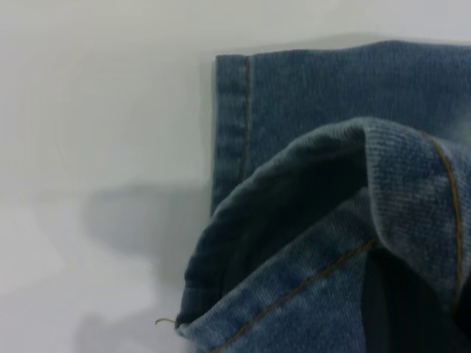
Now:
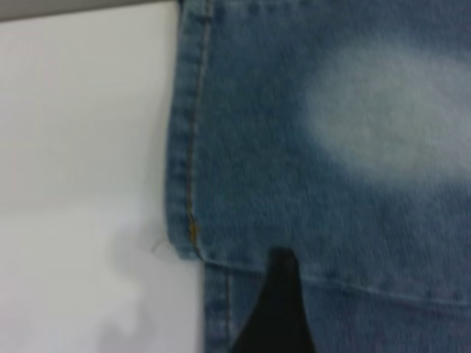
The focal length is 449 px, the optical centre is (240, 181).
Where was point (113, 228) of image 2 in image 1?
[102, 179]
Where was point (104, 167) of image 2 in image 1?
[98, 106]
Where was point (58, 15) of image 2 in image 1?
out of view
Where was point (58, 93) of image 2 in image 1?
[51, 11]
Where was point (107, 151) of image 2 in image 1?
[103, 88]
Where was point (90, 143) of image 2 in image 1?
[84, 76]
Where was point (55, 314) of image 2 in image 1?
[23, 272]
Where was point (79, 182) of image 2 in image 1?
[67, 120]
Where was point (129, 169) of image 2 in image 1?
[127, 112]
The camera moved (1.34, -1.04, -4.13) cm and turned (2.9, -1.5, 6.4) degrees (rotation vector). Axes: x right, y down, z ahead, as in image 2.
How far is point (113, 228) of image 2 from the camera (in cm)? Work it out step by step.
In image 1: (102, 179)
Lens distortion: small
Without the rotation = (102, 179) rotated by (-2.9, 1.5, -6.4) degrees = (116, 216)
Parallax in y = 216 - 228 = -12 px
Pixels from centre = 216 - 181 = 35 px
Depth = (focal length · move down - pixels from centre · move ahead) / parallax = (449 · (-1.04) - 35 · (-4.13)) / (-12) = (-466.96 - (-144.55)) / (-12) = -322.41 / (-12) = 26.9 cm
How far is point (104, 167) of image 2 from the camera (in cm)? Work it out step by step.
In image 1: (98, 106)
Lens distortion: small
Without the rotation = (98, 106) rotated by (-2.9, 1.5, -6.4) degrees = (106, 145)
Parallax in y = 145 - 167 = -22 px
Pixels from centre = 145 - 181 = -36 px
Depth = (focal length · move down - pixels from centre · move ahead) / parallax = (449 · (-1.04) - (-36) · (-4.13)) / (-22) = (-466.96 - 148.68) / (-22) = -615.64 / (-22) = 28.0 cm
